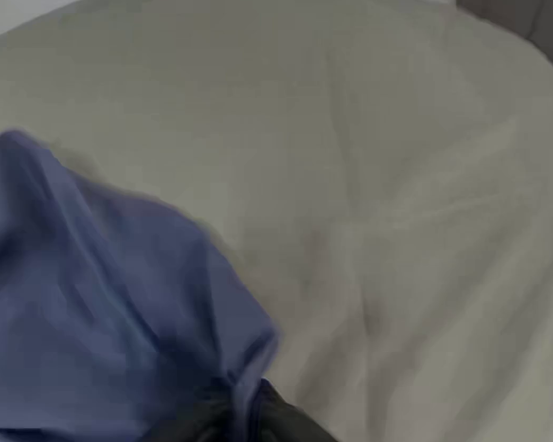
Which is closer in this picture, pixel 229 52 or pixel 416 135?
pixel 416 135

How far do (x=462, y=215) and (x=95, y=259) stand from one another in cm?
21.1

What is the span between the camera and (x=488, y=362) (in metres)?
0.12

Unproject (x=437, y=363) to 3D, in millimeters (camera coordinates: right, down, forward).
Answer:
(77, 64, 118)

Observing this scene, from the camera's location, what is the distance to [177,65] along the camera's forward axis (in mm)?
236

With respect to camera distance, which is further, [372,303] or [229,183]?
[229,183]

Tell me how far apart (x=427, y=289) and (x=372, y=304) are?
32mm

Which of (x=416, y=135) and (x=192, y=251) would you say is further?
(x=416, y=135)

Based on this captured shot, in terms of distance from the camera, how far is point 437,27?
375 millimetres

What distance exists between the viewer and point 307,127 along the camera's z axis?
19.0cm

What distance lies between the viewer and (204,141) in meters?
0.18

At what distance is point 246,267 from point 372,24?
36.9 centimetres

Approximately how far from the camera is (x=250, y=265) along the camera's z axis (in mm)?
137

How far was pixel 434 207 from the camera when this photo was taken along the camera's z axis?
16.2cm

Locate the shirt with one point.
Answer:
[23,313]

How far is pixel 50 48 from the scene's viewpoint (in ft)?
0.99

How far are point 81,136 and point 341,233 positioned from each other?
0.19 meters

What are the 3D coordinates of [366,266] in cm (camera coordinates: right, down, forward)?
(4.4, 2.1, 14.1)
